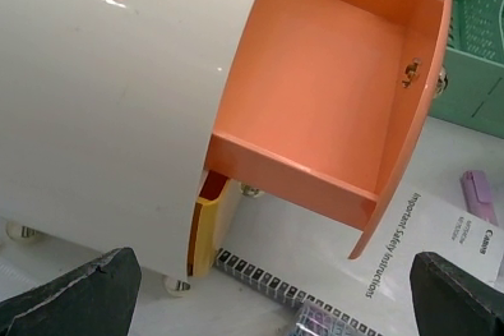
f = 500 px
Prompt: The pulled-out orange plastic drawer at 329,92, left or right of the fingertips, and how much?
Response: right 2.7 centimetres

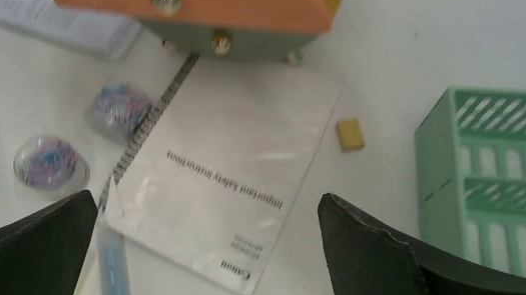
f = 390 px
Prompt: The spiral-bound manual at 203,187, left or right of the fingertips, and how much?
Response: left 1.4 centimetres

